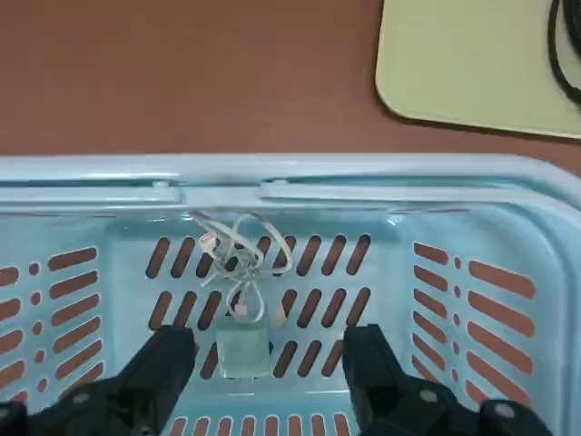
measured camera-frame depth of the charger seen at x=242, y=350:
11 in
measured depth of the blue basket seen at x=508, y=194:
5 in
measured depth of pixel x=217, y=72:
12 in
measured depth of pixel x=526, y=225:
6 in
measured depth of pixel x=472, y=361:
8 in
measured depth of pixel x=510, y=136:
12 in
